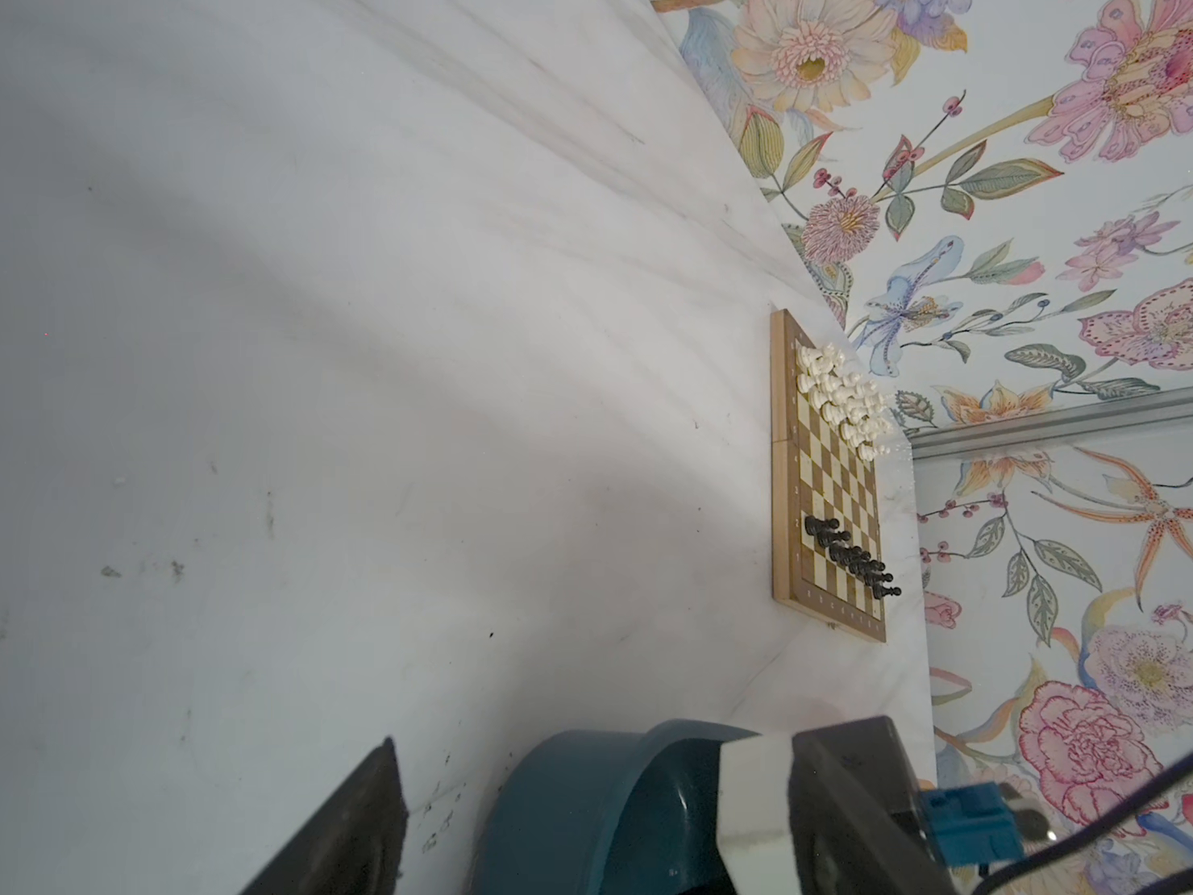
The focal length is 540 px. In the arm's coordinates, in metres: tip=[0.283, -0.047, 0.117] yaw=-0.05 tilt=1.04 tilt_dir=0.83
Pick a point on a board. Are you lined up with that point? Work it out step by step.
Board: at (824, 482)
Spot straight below the gripper: (323, 715)
Error right in the image ≈ 0.414 m
Error up in the image ≈ 0.140 m
Image right, in the arm's axes = (cos(yaw), sin(yaw)) = (cos(-0.05), sin(-0.05)) = (0.999, -0.050)
Image up, in the arm's axes = (-sin(yaw), cos(yaw)) = (0.050, 0.999)
Move = error right * image right + error up * image up = 0.414 * (0.999, -0.050) + 0.140 * (0.050, 0.999) = (0.421, 0.119) m
Goal = tip + move = (0.283, -0.047) + (0.421, 0.119) = (0.704, 0.072) m
Distance to move = sqrt(0.421^2 + 0.119^2) = 0.437 m
Lined up (within 0.02 m)? 0.437 >= 0.02, so no
